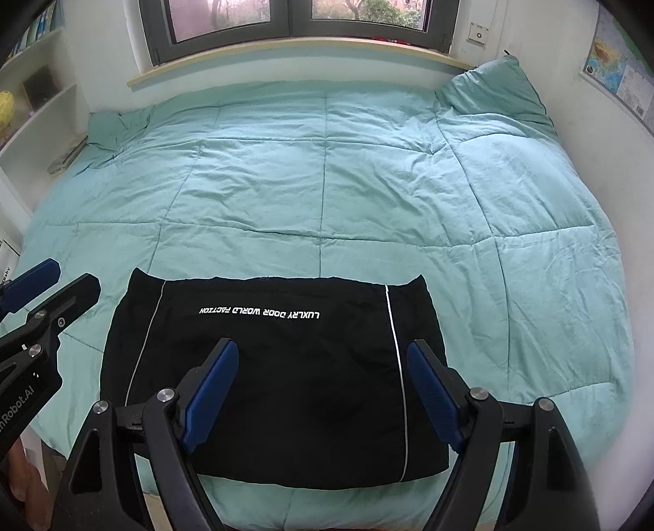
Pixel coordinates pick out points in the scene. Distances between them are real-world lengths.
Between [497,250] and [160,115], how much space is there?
1137 millimetres

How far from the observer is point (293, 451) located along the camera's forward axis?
0.829 ft

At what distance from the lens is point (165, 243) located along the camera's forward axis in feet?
1.530

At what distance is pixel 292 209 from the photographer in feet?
1.702

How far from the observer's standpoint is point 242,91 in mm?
708

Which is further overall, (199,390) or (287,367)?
(287,367)

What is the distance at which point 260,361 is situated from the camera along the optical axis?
30.4 centimetres

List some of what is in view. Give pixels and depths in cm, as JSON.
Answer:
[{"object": "teal quilt", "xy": [326, 183], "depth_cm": 55.5}, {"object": "pillow", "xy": [493, 92], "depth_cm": 51.4}, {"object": "black garment", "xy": [276, 371], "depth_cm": 30.1}]

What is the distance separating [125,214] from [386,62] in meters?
0.915

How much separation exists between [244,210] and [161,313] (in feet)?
0.892

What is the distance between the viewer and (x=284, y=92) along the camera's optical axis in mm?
701

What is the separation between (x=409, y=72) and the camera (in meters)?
0.673

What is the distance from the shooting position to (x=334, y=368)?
310 mm

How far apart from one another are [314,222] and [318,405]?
1.110 feet

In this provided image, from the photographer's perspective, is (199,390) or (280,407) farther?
(280,407)

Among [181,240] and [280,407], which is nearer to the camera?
[280,407]

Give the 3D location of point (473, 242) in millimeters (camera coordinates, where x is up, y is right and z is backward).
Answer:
(45, 283, -439)

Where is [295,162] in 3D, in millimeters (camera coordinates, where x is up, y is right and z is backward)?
(252, -77, -589)
